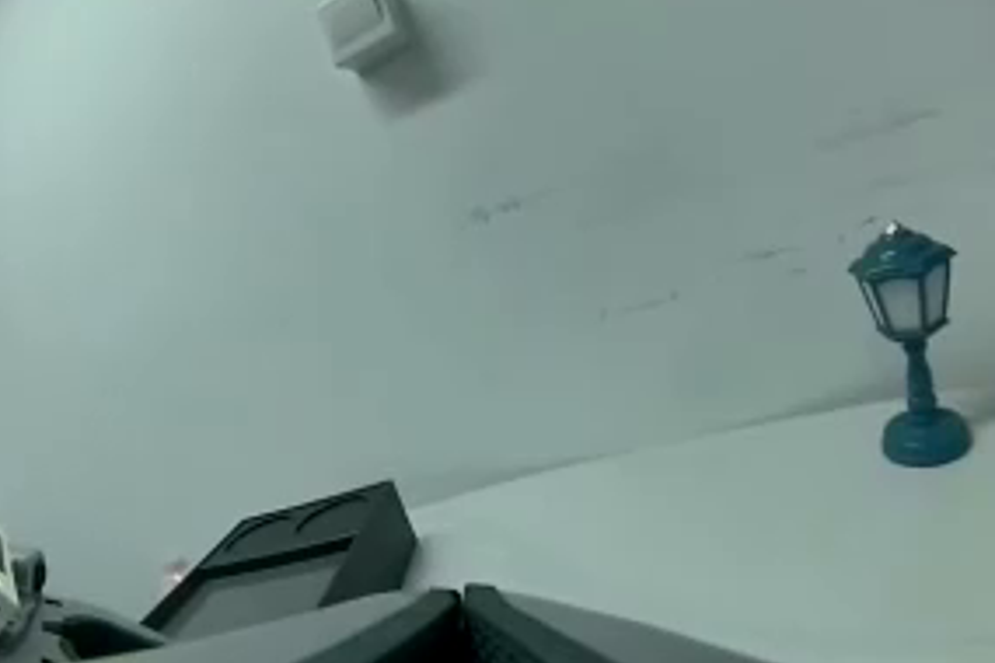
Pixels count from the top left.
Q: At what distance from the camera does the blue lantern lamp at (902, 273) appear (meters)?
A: 0.324 m.
